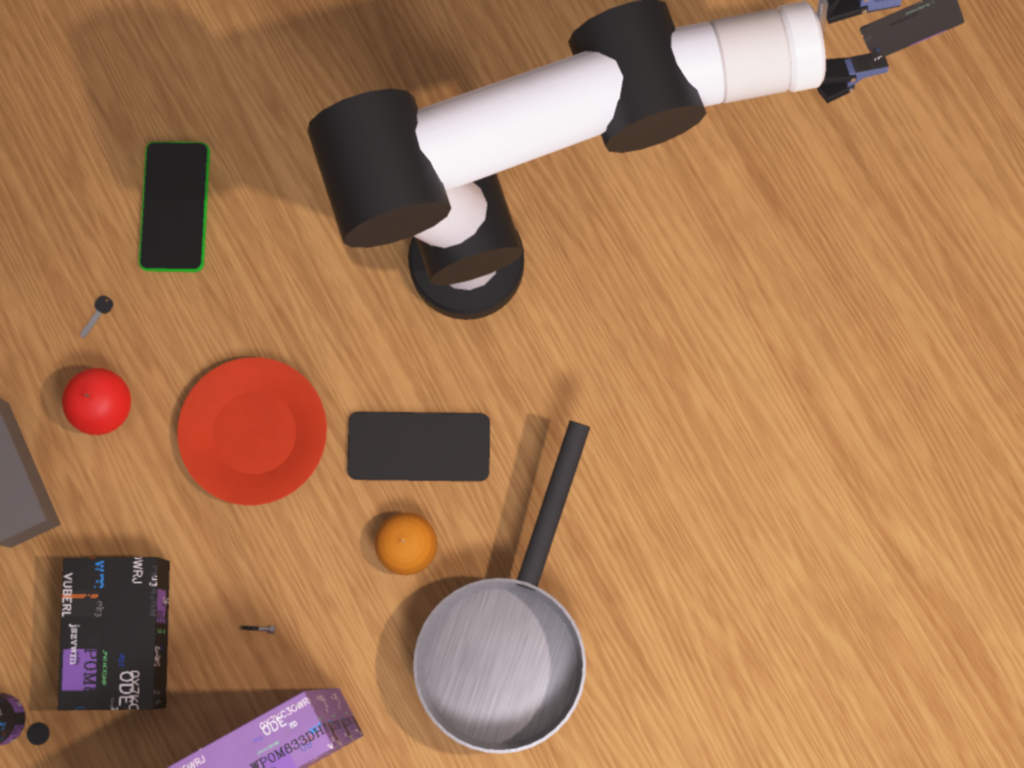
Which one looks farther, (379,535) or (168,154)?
(168,154)

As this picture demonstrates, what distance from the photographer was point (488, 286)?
174.0cm

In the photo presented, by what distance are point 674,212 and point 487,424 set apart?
311 mm

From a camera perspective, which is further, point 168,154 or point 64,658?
point 168,154

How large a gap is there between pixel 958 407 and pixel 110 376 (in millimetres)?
897

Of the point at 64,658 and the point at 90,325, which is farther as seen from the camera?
the point at 90,325

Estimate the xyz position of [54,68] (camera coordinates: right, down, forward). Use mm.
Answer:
(-509, -351, 1823)

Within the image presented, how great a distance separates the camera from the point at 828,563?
5.648 ft

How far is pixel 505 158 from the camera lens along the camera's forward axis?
139.0cm

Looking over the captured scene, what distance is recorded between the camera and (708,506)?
1.733 meters

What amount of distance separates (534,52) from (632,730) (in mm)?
744

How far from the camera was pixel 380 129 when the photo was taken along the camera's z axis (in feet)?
4.381

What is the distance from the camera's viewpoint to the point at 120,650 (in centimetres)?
165.1

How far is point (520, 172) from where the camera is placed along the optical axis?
1798 millimetres

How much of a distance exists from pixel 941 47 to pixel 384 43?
619mm

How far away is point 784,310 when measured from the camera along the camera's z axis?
176.9 cm

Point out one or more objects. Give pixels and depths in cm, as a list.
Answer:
- plate (252,431): 174.6 cm
- key (100,310): 177.1 cm

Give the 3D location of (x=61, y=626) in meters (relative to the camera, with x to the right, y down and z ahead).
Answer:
(-0.455, 0.245, 1.656)
